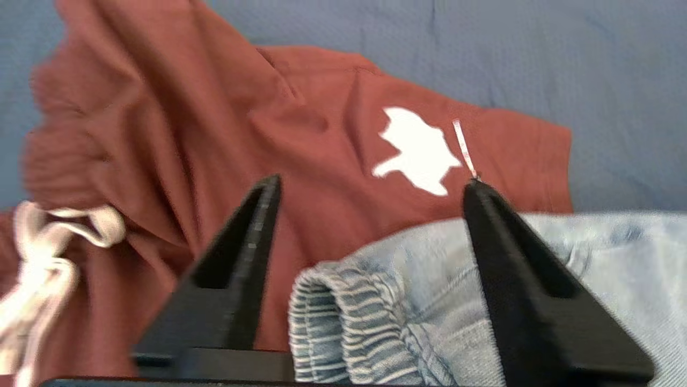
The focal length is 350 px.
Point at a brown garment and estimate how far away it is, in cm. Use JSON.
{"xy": [187, 112], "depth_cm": 19.1}
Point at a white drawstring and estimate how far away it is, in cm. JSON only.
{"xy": [32, 305], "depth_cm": 18.3}
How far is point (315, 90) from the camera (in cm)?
26.8
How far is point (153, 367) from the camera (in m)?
0.063
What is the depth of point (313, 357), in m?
0.185
